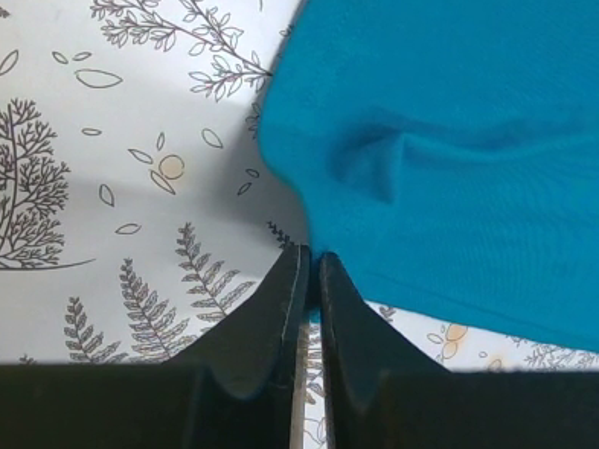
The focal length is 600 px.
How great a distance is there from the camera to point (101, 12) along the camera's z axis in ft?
0.477

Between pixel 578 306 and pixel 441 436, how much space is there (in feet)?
1.030

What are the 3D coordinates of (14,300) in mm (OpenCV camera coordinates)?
(-76, 20, 163)

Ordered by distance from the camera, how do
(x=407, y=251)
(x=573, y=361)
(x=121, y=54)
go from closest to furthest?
(x=121, y=54), (x=407, y=251), (x=573, y=361)

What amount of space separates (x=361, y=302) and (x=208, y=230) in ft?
0.290

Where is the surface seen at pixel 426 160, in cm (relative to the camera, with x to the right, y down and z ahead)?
(4.6, -2.3, 21.7)

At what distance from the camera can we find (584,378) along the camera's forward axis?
1.29 inches

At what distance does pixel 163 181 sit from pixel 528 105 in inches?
5.91

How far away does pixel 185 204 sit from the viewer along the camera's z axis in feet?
0.580

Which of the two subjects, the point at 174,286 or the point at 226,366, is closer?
the point at 226,366

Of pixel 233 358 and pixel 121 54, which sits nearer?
pixel 233 358

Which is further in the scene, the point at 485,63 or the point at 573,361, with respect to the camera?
the point at 573,361

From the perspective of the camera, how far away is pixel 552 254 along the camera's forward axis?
28.3 centimetres

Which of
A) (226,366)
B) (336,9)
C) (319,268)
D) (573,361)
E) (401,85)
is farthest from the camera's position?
(573,361)

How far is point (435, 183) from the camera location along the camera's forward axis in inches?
8.86

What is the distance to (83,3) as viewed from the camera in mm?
143

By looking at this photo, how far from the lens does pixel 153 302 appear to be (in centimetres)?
18.4

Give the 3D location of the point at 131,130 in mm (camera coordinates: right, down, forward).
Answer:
(-45, -25, 161)

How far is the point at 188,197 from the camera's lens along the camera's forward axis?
17.6cm

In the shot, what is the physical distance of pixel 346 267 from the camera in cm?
21.5

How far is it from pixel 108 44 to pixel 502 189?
0.549 feet

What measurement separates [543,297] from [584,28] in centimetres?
12.9

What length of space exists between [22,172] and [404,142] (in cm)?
12.1
